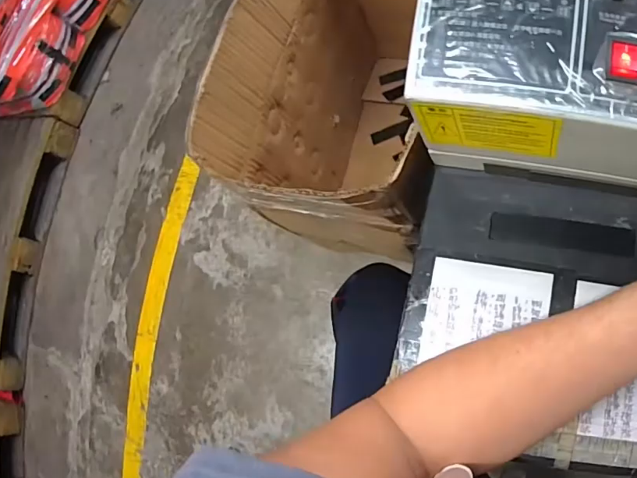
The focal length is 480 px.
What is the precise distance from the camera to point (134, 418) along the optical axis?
133.5 cm

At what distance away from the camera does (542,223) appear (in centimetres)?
36.8

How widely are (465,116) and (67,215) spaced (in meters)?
1.761

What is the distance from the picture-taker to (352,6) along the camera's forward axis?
30.76 inches

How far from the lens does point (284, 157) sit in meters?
0.698

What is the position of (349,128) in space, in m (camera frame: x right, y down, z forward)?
(0.054, -0.209, 0.897)

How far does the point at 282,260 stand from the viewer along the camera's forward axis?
49.05 inches

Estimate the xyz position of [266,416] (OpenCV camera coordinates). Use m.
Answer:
(-0.154, 0.449, 1.182)

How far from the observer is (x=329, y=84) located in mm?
797

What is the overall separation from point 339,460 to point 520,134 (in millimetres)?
243

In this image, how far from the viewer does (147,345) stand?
1.350 m

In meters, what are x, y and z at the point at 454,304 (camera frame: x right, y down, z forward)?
(0.110, 0.053, 0.379)

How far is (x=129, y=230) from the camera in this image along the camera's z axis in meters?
1.490

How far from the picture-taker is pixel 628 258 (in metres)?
0.333
